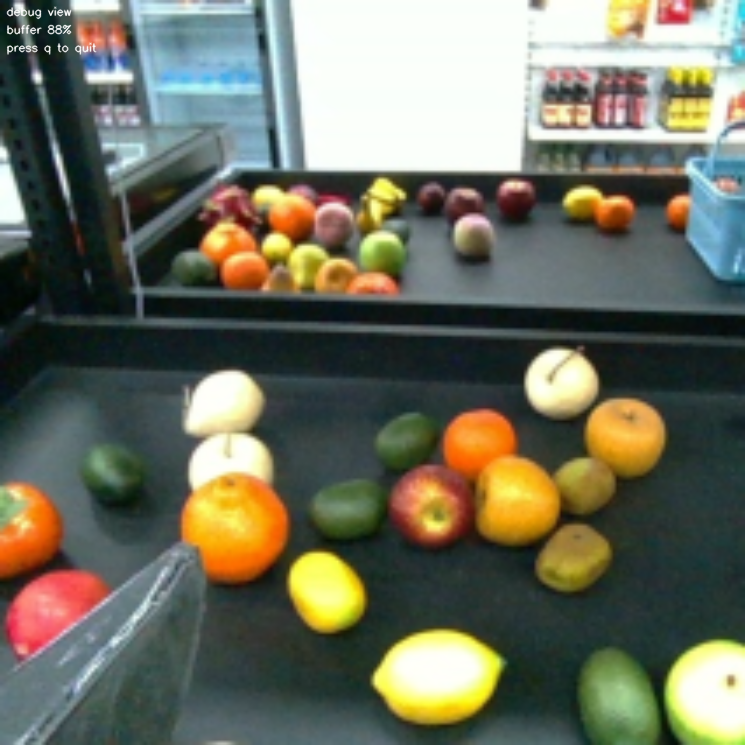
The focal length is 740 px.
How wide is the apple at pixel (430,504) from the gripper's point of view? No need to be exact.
About 3 inches across.
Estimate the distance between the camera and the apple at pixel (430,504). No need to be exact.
Around 28 inches.
